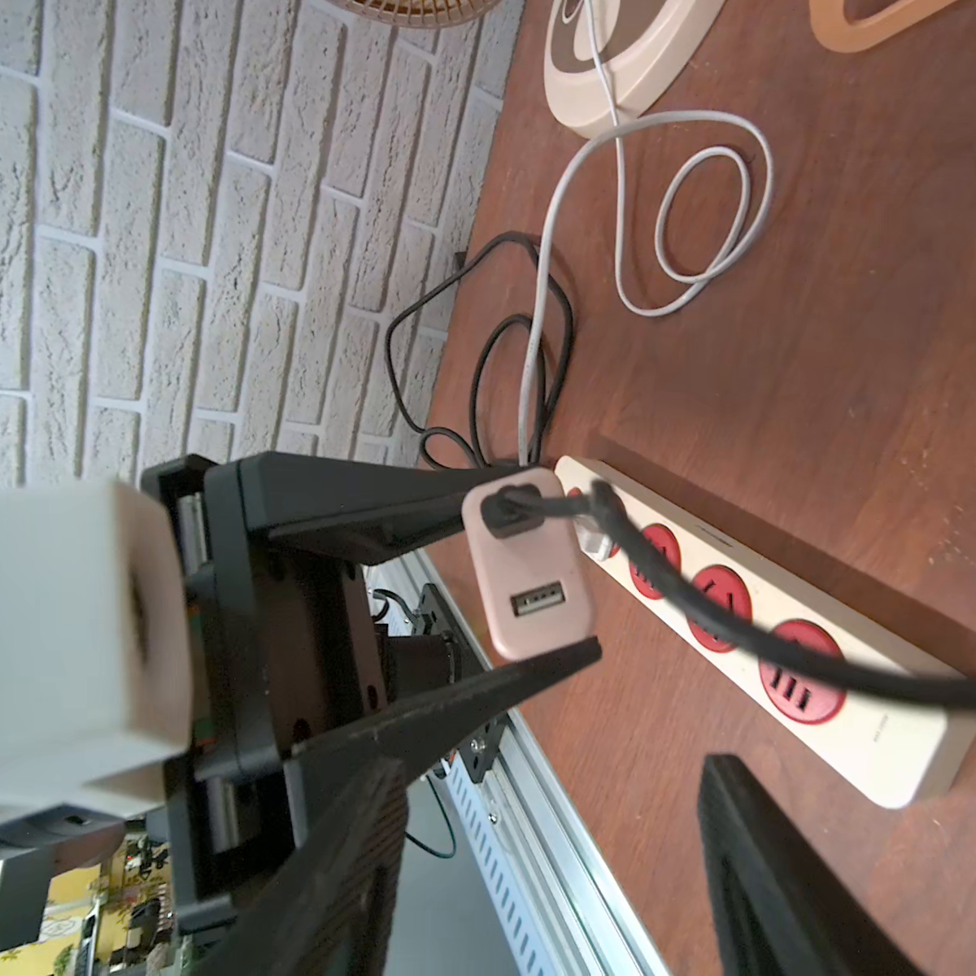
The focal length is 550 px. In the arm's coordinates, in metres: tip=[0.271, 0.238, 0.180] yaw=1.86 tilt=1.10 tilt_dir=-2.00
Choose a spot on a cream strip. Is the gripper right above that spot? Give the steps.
Cream strip: at (889, 744)
Where the gripper would land: (938, 696)
Gap right in the image ≈ -0.016 m
Gap up in the image ≈ -0.017 m
Image right, in the arm's axes = (cos(yaw), sin(yaw)) = (cos(1.86), sin(1.86)) = (-0.285, 0.958)
Image up, in the arm's axes = (-sin(yaw), cos(yaw)) = (-0.958, -0.285)
Move = gap right × image right + gap up × image up = -0.016 × (-0.285, 0.958) + (-0.017) × (-0.958, -0.285) = (0.021, -0.010) m
Goal = tip + move = (0.271, 0.238) + (0.021, -0.010) = (0.292, 0.228) m
Distance to move = √(0.021² + (-0.010)²) = 0.023 m
Lined up (within 0.02 m)? 0.023 ≥ 0.02, so no
